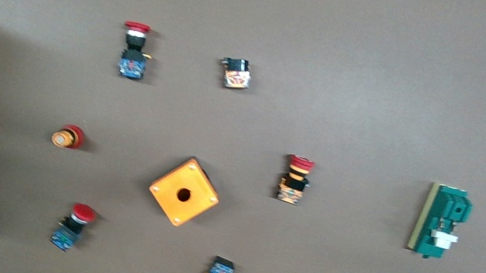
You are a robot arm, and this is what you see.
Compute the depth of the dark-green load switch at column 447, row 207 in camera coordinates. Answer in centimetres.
53.6 centimetres
